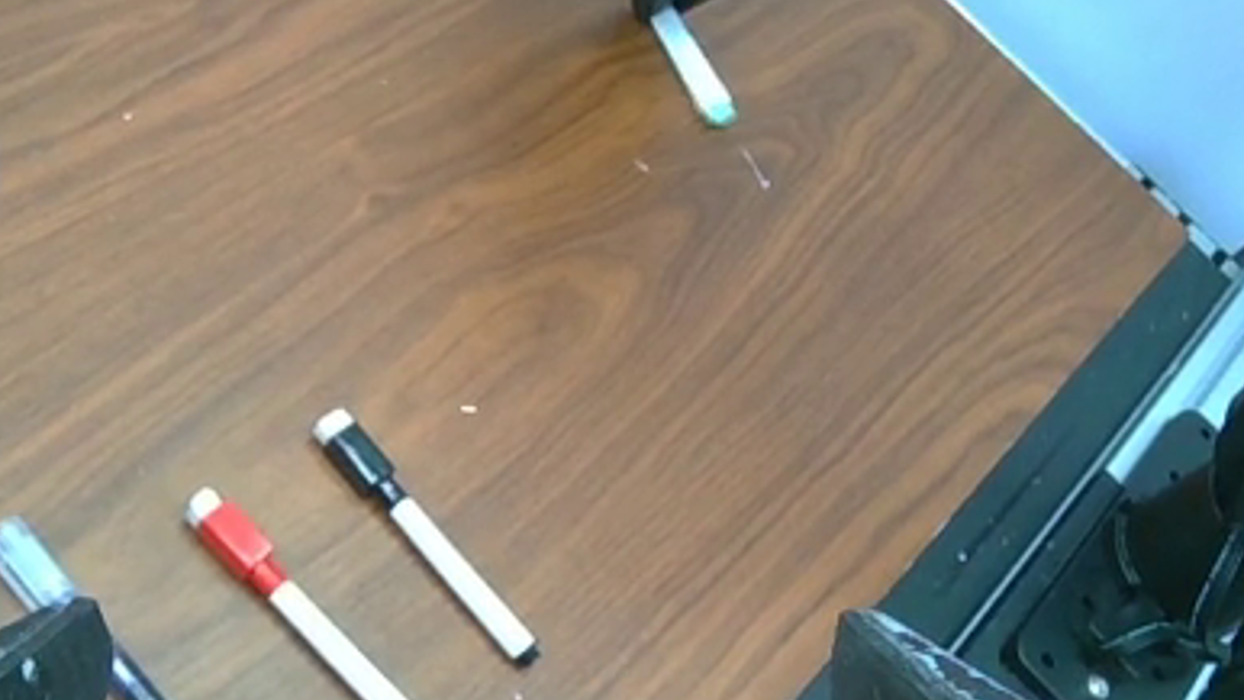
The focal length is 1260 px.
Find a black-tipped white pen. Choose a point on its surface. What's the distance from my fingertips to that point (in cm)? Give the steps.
Where the fingertips would meet: at (463, 637), depth: about 14.8 cm
Black-tipped white pen: at (343, 443), depth: about 43.8 cm
Forward = object depth - fingertip depth = 43.8 - 14.8 = 29.0 cm
Right of the fingertips: about -5.8 cm
Down from the fingertips: about -2.0 cm
Distance = sqrt(forward^2 + right^2 + down^2) = sqrt(29.0^2 + (-5.8)^2 + (-2.0)^2) = 29.6 cm
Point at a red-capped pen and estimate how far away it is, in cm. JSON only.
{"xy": [223, 524], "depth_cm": 40.6}
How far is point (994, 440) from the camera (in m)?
0.57
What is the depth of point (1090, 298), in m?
0.64
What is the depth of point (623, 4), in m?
0.62
